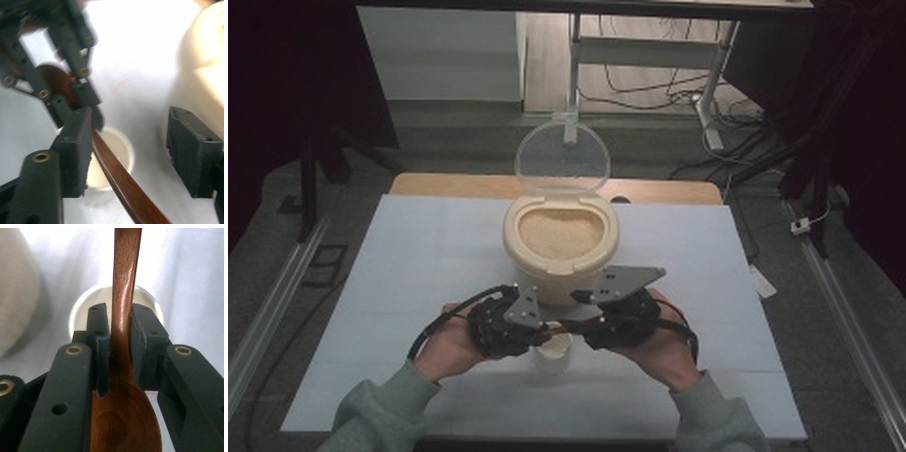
**Check whether the distance from the camera to the small white round cup at [80, 316] is below 10 in.**
yes

**Depth to the spot at pixel [215, 364], please. [inches]**
7.5 in

**Give me the direct distance from the small white round cup at [80, 316] to the glossy brown wooden spoon at [125, 321]. [inches]**
2.0 in

**Order the spot at pixel [163, 244] and the glossy brown wooden spoon at [125, 321] by distance to the camera: which is closest?**
the glossy brown wooden spoon at [125, 321]

**Guess how far the spot at pixel [138, 378] is from the lens. [inches]**
3.7 in

